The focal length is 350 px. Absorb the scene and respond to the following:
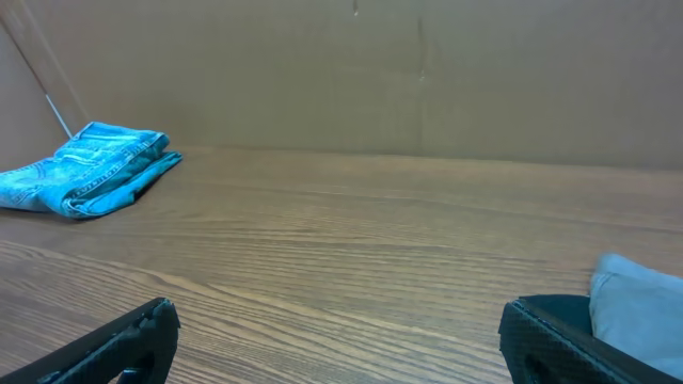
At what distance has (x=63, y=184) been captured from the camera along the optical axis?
1.735ft

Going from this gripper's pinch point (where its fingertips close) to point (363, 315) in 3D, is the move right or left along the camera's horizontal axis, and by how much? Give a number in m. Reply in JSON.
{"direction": "right", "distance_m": 0.023}

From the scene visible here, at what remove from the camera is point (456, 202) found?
18.85 inches

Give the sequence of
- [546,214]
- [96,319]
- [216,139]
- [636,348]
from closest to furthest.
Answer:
[636,348] < [96,319] < [546,214] < [216,139]

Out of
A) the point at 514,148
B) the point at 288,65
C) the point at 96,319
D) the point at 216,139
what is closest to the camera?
the point at 96,319

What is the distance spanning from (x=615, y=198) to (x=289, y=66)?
0.538 meters

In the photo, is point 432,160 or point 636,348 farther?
point 432,160

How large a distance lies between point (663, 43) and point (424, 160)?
1.133ft

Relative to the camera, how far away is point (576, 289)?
0.324 m

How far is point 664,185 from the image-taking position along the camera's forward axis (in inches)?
18.48

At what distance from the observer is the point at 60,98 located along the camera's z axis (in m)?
0.862

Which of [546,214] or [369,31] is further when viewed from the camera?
[369,31]

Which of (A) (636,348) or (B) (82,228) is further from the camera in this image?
(B) (82,228)

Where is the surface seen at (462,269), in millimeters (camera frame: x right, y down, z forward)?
(130, 83, 363)

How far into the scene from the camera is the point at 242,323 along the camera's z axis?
32.4 centimetres

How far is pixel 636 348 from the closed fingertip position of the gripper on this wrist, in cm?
24.5

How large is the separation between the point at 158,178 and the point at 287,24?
364 mm

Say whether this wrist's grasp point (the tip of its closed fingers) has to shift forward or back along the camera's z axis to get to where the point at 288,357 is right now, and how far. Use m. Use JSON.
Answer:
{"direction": "forward", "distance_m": 0.194}

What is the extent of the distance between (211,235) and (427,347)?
30.6cm

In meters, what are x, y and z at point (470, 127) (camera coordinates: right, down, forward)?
(0.222, -0.106, 0.583)

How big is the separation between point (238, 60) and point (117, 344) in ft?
2.153

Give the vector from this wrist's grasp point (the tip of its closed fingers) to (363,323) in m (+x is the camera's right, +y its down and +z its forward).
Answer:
(0.023, 0.086, 0.218)

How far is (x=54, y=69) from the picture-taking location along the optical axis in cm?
81.4

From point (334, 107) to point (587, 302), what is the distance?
481 millimetres

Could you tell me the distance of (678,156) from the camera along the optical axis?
1.658 ft

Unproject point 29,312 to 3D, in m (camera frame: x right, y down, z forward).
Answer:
(-0.326, 0.128, 0.361)

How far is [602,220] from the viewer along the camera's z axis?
41.2 centimetres
